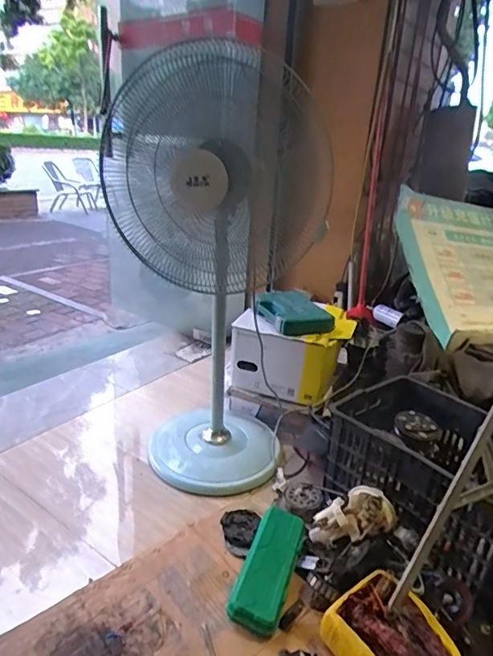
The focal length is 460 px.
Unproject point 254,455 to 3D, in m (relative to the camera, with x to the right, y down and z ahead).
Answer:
(0.022, 0.371, 1.329)

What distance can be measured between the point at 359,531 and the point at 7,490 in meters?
0.85

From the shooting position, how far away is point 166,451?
4.442 ft

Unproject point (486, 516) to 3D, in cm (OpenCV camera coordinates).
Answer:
(46.0, 36.3, 88.2)

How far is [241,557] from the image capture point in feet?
3.39

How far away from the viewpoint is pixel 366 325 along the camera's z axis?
1594 millimetres

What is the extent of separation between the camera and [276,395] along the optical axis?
57.20 inches

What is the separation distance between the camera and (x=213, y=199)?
34.77 inches

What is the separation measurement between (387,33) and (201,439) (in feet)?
5.05

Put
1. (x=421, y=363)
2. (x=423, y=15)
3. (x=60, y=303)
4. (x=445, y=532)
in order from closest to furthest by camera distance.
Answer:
1. (x=445, y=532)
2. (x=421, y=363)
3. (x=423, y=15)
4. (x=60, y=303)

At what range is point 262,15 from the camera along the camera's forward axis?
179.7cm

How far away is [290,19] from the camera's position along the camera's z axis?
1736 mm

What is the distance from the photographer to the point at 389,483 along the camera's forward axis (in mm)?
1074

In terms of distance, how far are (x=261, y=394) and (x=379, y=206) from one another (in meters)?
0.93

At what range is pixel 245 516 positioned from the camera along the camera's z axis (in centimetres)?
113.0

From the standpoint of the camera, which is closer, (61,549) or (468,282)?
(61,549)

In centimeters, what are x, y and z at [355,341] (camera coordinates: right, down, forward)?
(38.2, 4.7, 161.5)

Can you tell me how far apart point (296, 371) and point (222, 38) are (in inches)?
48.47

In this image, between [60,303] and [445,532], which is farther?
[60,303]

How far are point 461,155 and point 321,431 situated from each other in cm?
155.4

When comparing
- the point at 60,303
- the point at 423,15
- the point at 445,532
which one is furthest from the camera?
the point at 60,303

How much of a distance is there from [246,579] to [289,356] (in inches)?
25.58

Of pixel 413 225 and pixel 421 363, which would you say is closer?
pixel 421 363
